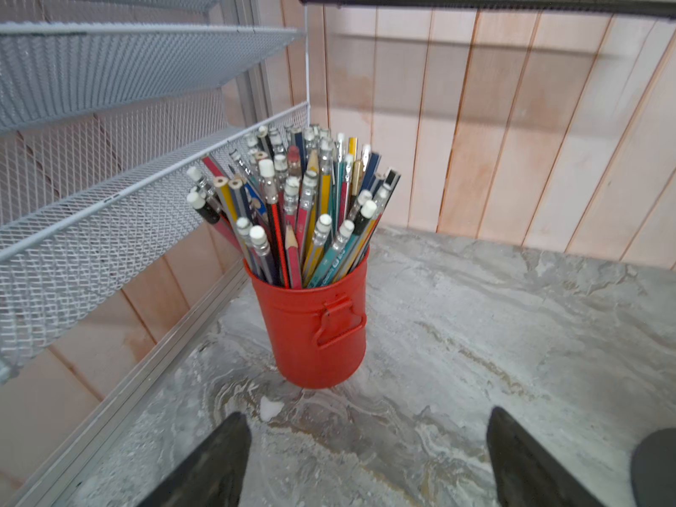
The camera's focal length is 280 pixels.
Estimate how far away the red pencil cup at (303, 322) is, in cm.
21.3
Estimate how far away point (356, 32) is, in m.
0.35
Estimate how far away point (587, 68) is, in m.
0.32
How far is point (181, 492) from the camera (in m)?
0.06
